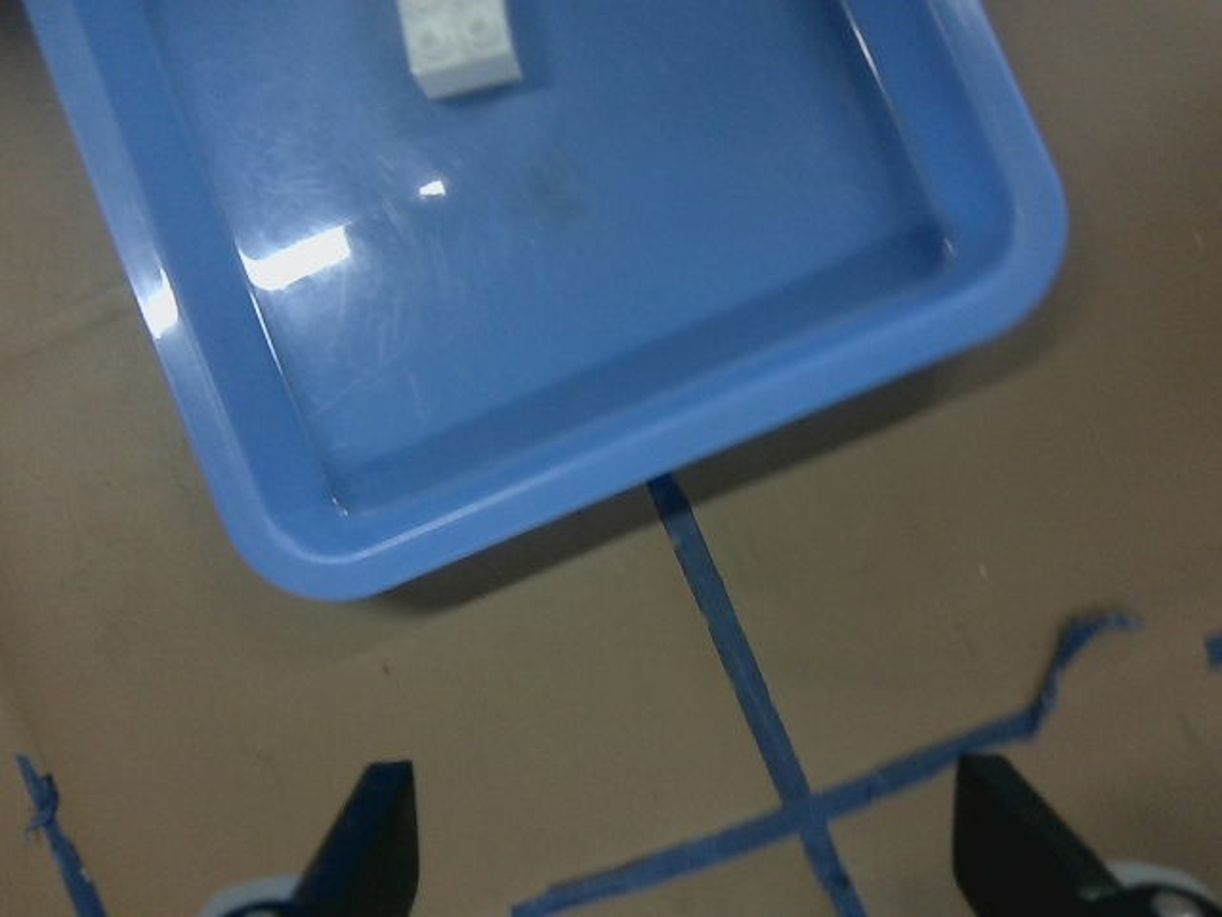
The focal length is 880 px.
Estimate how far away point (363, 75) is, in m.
0.300
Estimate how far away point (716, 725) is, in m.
0.286
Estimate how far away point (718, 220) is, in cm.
28.8
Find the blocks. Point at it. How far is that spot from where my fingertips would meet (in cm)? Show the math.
Where the fingertips would meet: at (682, 784), depth: about 16.0 cm
Blocks: at (459, 37), depth: about 27.6 cm
Forward = object depth - fingertip depth = 27.6 - 16.0 = 11.6 cm
Right of the fingertips: about -6.2 cm
Down from the fingertips: about -19.0 cm
Straight-line distance = sqrt(forward^2 + right^2 + down^2) = sqrt(11.6^2 + (-6.2)^2 + (-19.0)^2) = 23.1 cm
